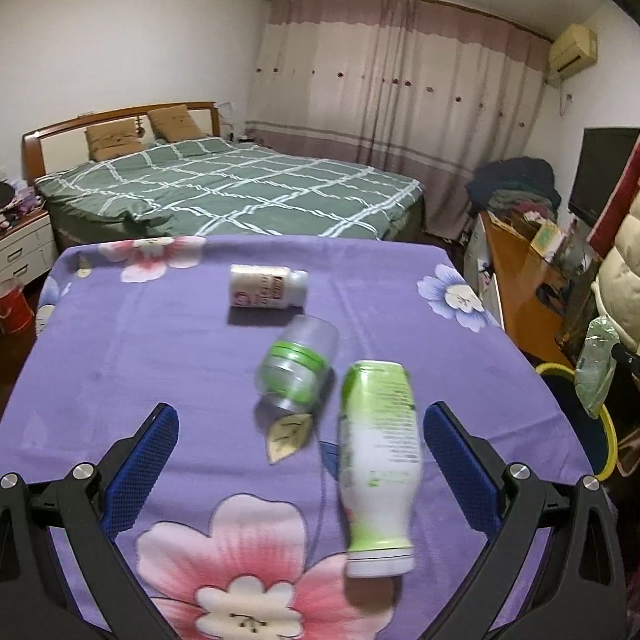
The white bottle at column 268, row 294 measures 1.8 inches across.
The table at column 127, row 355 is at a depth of 10.4 inches.
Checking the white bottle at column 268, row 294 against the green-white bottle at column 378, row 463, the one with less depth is the green-white bottle.
